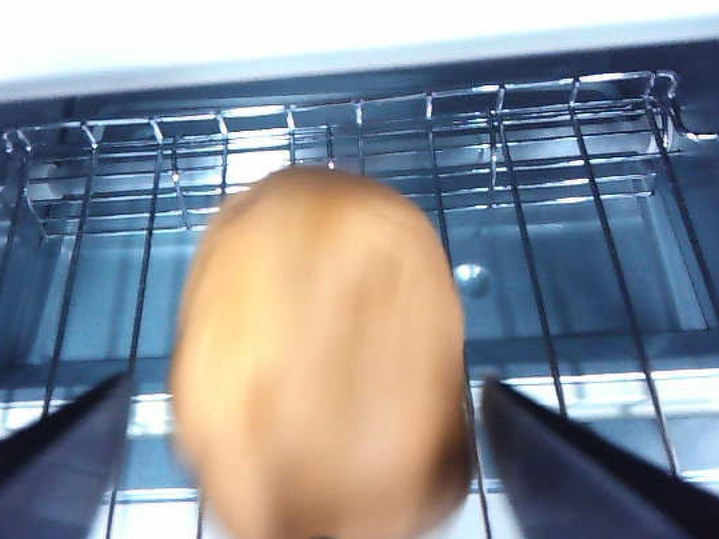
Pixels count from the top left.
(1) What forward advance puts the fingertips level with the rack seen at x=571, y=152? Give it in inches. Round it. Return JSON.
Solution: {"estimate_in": 5}
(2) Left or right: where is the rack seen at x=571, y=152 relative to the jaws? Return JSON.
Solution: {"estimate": "right"}
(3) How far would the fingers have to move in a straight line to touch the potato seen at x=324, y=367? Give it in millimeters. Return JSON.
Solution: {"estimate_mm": 56}
